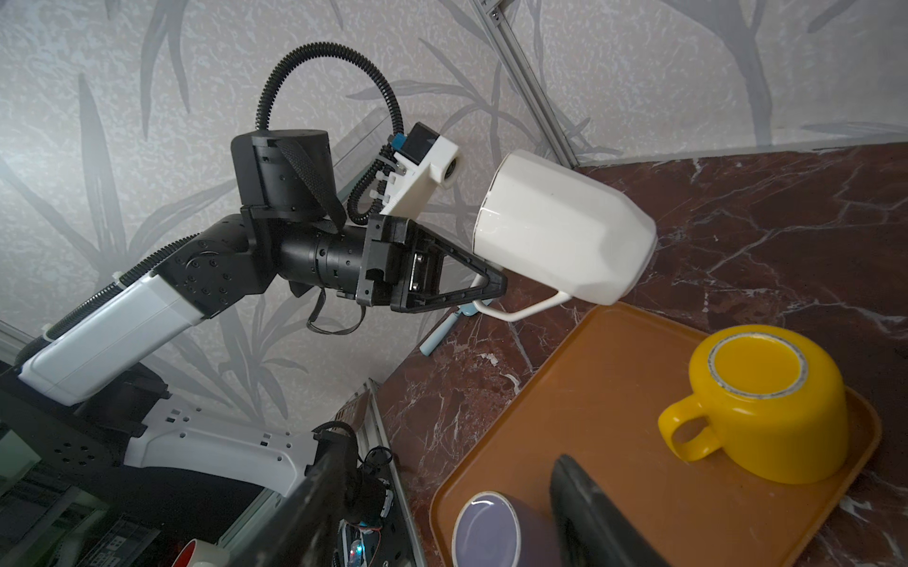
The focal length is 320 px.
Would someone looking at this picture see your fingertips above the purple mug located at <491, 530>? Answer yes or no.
yes
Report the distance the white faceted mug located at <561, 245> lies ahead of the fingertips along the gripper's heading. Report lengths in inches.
5.3 in
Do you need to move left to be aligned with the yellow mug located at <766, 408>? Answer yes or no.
no
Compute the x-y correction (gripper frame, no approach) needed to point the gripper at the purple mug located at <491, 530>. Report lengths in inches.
right by 1.8 in, down by 8.9 in
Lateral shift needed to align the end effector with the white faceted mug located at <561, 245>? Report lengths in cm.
right by 8.0 cm
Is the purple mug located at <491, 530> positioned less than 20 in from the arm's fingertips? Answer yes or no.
yes
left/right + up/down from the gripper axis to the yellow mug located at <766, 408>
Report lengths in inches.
right by 8.6 in, down by 2.9 in
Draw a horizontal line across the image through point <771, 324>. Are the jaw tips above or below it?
below
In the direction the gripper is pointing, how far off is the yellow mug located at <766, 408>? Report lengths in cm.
9.0 cm
